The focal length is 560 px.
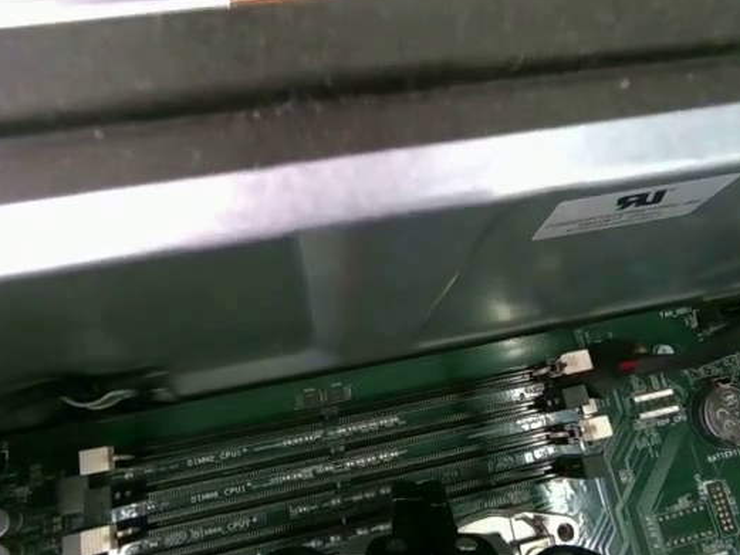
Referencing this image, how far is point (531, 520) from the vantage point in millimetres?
172

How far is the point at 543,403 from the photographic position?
0.181 metres

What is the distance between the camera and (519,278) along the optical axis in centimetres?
12.0

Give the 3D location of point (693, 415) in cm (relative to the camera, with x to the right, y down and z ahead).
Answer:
(11.0, 4.7, 18.5)

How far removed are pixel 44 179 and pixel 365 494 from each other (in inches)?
6.04

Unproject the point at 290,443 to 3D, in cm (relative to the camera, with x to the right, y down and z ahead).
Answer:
(-2.4, 5.1, 17.5)

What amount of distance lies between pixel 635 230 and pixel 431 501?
2.94 inches

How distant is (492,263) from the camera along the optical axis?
10.5 cm

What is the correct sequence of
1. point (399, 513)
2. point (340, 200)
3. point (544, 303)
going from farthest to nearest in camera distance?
point (544, 303) > point (399, 513) > point (340, 200)

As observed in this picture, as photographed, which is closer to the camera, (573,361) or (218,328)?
(218,328)

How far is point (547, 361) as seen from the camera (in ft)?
0.603

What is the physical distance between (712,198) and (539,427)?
10.6 cm

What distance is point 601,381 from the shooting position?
0.550ft

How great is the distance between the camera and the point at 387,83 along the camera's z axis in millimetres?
42

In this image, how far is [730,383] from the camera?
0.184 metres

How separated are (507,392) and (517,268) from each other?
0.269ft

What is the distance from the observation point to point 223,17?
0.041 meters

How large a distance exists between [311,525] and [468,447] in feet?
0.174

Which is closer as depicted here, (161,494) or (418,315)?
(418,315)

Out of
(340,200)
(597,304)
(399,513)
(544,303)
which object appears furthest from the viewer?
(597,304)

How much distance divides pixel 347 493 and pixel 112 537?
0.211 feet

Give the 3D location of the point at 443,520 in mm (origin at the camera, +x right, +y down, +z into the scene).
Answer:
(16, 51, 118)

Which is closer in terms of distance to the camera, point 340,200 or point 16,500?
point 340,200
